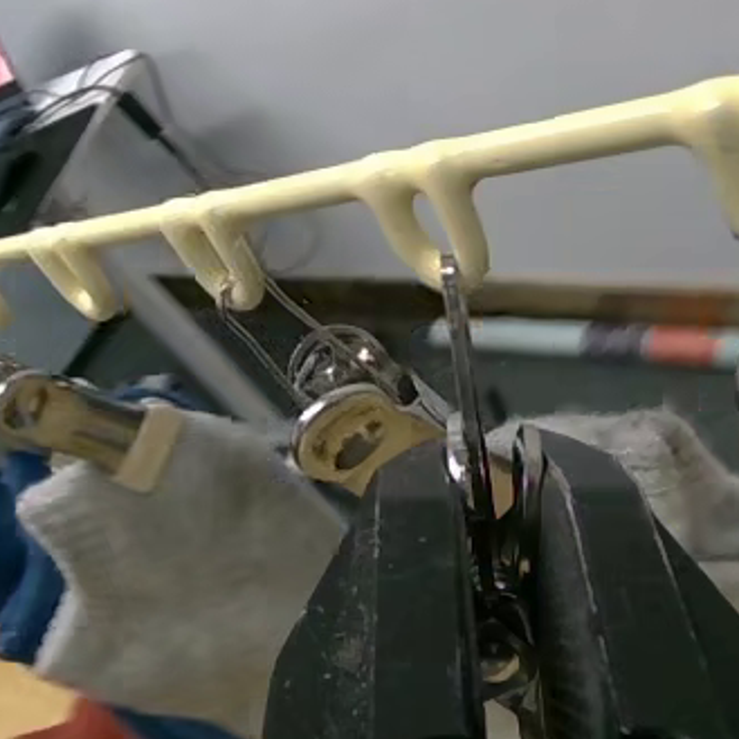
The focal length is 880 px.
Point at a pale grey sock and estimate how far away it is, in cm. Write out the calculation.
Location: (194, 576)
Edges: (106, 703), (219, 419)
Size in pixels = sqrt((219 - 106)^2 + (703 - 419)^2) = 306 px
Real size ≈ 8.3 cm
Distance = focal length * real size / size in pixels = 880 * 8.3 / 306 = 23.9 cm
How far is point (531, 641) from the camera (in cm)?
9.0
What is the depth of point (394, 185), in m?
0.104
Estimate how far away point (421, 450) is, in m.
0.093
